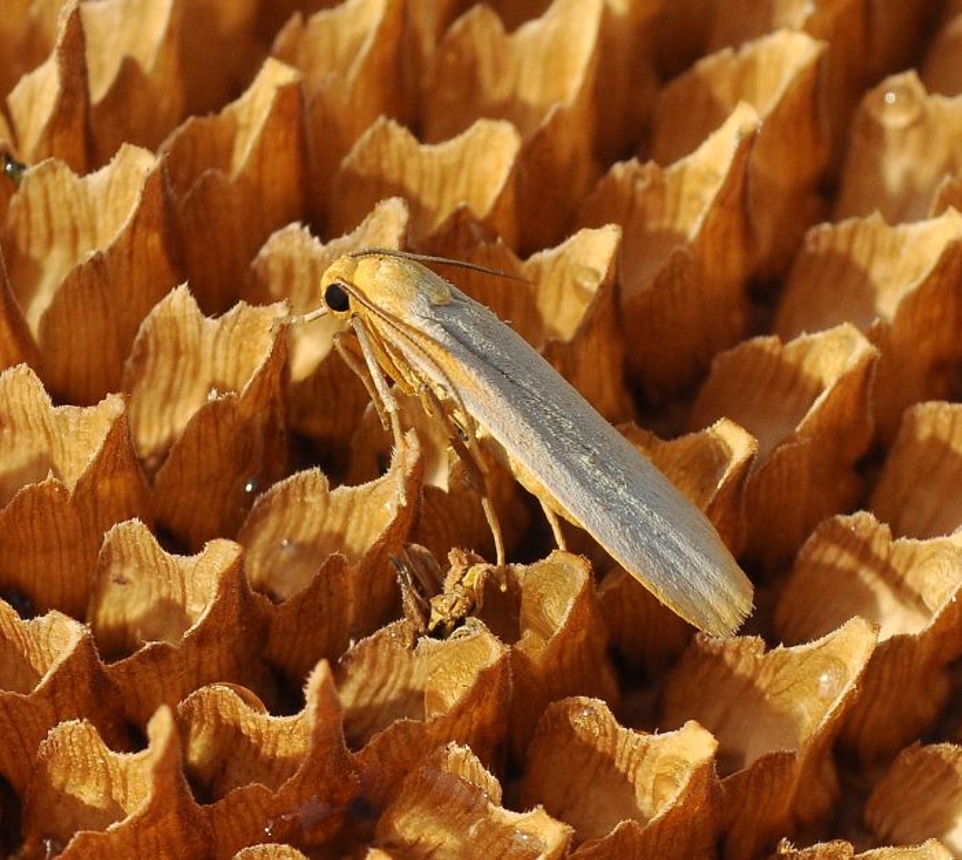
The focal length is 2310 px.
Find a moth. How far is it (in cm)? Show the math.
Position in the image: (527, 430)
Endpoints: (333, 265), (745, 616)
Size in the image = sqrt((745 - 333)^2 + (616 - 265)^2) = 541 px
Real size: about 1.7 cm
Distance = focal length * real size / size in the image = 2310 * 1.7 / 541 = 7.3 cm
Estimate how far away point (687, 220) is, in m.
0.077
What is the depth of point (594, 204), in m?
0.078
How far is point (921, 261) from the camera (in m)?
0.076
